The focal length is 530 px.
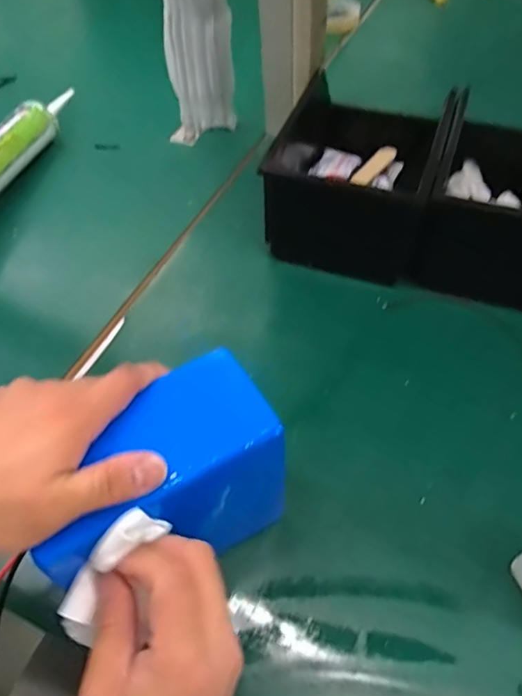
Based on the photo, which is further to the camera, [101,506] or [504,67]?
[504,67]

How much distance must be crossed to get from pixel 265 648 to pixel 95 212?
0.51 m

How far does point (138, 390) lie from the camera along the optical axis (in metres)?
0.31

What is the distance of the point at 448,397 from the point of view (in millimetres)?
465

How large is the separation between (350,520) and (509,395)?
0.590ft

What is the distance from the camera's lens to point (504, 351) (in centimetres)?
48.7

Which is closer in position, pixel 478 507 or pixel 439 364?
pixel 478 507

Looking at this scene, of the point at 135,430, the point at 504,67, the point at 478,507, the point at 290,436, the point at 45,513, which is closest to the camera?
the point at 45,513

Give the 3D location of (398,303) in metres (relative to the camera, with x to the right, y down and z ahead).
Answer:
(0.135, -0.044, 0.525)

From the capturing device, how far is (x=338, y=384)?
18.91 inches

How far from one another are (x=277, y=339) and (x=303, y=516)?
0.17 m

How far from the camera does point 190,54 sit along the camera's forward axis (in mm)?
634

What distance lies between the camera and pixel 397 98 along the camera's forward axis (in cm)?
101.2

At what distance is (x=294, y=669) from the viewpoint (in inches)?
13.68

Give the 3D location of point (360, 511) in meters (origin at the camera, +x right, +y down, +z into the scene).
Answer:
(0.077, 0.126, 0.414)

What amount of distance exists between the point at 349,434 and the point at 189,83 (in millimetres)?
483

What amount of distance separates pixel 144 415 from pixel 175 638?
0.376 feet

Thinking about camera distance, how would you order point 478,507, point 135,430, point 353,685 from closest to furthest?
point 135,430, point 353,685, point 478,507

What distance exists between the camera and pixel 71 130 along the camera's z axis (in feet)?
2.38

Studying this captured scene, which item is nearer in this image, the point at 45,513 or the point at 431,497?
the point at 45,513

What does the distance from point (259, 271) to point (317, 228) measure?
0.08 meters

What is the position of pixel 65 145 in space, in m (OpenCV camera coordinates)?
(-0.261, -0.270, 0.712)

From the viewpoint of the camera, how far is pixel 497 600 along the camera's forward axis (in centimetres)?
36.6
